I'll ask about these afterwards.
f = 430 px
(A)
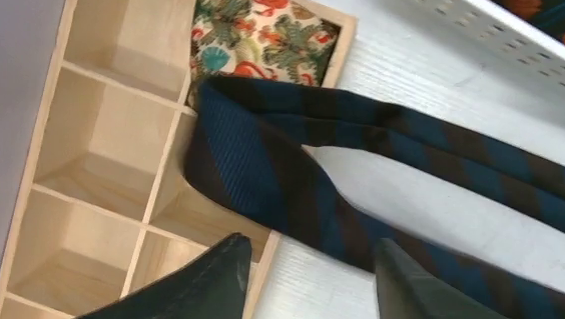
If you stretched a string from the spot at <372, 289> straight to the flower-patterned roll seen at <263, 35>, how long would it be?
193 millimeters
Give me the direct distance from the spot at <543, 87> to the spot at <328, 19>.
155 millimeters
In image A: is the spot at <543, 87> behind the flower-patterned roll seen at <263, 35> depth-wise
yes
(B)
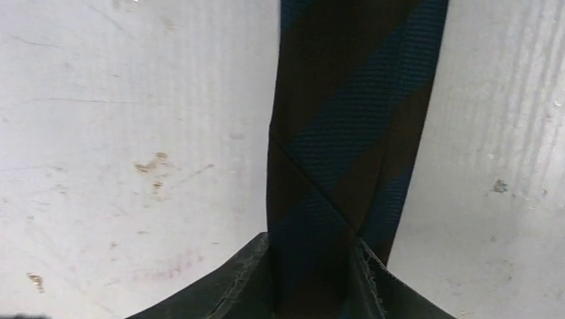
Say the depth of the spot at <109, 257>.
198 millimeters
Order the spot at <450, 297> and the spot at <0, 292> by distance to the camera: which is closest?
the spot at <450, 297>
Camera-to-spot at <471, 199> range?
143 millimeters
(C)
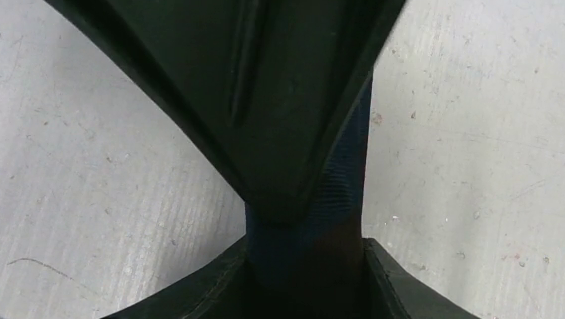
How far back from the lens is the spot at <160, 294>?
93 millimeters
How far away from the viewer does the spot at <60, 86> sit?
158 millimeters
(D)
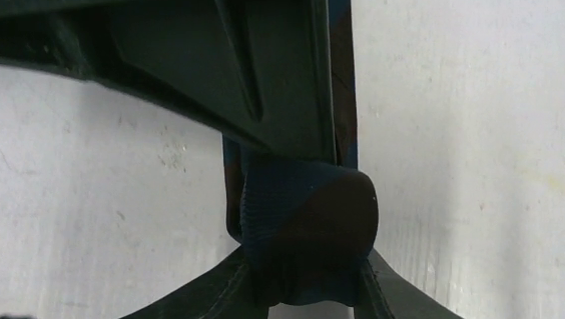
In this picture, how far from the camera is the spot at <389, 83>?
178 millimeters
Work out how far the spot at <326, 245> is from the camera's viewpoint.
120 millimeters
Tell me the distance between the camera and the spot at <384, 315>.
76 millimeters
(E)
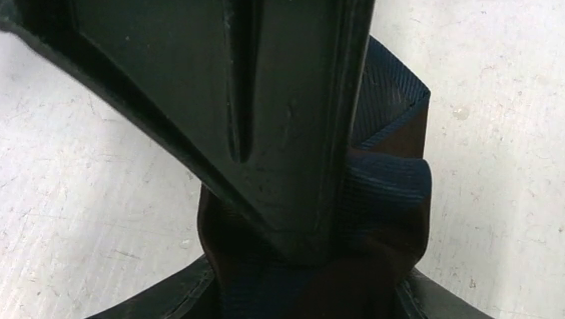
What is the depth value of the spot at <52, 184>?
170 millimeters
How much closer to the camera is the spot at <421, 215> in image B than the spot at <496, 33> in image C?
27 millimeters
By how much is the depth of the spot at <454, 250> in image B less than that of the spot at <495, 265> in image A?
139 millimeters
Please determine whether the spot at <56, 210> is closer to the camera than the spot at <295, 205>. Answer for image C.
no
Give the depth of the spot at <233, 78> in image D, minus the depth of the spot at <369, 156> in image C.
-39 millimeters
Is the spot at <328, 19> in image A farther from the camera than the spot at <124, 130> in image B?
yes
